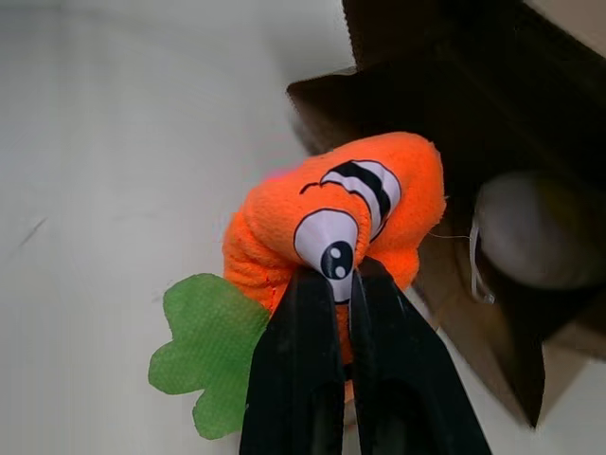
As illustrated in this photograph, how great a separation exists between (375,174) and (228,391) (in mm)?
69

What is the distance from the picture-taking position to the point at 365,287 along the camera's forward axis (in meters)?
0.077

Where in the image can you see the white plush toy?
[531,243]

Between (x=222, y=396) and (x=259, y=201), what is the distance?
5.4cm

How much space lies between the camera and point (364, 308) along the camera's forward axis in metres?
0.073

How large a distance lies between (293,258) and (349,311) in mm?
18

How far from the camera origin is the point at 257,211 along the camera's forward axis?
94 millimetres

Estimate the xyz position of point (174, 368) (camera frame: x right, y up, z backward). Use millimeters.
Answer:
(-32, -37, -97)

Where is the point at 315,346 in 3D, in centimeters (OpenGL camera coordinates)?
(0.3, -2.1, -6.5)

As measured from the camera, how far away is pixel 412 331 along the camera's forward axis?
6.8 centimetres

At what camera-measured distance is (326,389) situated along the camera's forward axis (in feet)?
0.196

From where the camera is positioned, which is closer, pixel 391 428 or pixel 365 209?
pixel 391 428

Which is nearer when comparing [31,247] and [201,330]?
[201,330]

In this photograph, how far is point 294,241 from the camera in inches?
3.36

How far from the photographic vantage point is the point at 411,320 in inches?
2.77

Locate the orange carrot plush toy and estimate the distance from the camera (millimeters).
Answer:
[331, 204], 87 millimeters

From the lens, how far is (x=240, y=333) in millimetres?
97

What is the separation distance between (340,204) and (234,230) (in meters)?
0.031

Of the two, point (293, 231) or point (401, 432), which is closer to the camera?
point (401, 432)
